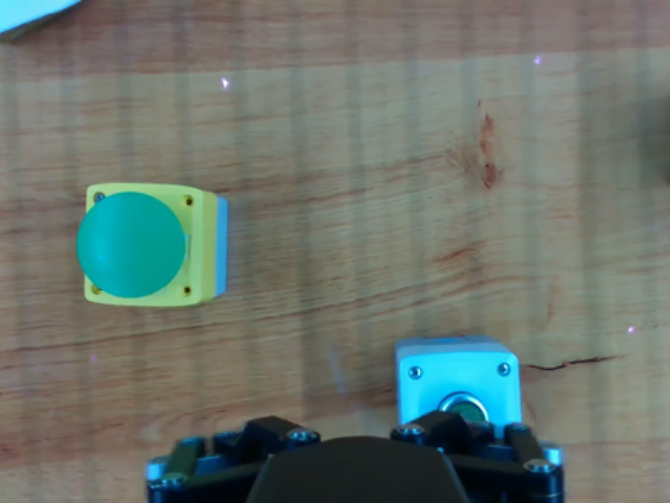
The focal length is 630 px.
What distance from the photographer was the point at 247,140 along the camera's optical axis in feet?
1.47

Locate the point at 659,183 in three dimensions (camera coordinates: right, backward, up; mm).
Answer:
(228, -436, 48)

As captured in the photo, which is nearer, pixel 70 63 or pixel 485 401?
pixel 485 401

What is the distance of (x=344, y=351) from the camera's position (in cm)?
44.8

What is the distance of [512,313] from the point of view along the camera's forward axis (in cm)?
44.2

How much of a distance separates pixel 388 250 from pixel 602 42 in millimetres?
208

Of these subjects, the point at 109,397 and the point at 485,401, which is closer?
the point at 485,401

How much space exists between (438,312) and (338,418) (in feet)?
0.34

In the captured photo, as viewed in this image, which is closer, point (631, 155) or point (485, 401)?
point (485, 401)

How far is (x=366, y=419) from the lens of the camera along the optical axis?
44.8cm

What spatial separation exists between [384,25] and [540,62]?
11.2 cm

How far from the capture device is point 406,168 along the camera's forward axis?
0.44 metres

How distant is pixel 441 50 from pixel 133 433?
348 millimetres

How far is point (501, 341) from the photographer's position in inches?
17.43

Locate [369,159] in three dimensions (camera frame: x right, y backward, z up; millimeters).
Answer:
(24, -445, 65)

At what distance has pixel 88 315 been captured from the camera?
45.5cm

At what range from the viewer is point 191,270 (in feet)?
1.26

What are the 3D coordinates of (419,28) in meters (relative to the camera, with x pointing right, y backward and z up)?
(0.059, -0.443, 0.156)

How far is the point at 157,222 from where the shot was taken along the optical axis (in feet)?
1.20

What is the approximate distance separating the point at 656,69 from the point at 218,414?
0.39 meters

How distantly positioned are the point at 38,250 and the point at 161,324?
0.10 m
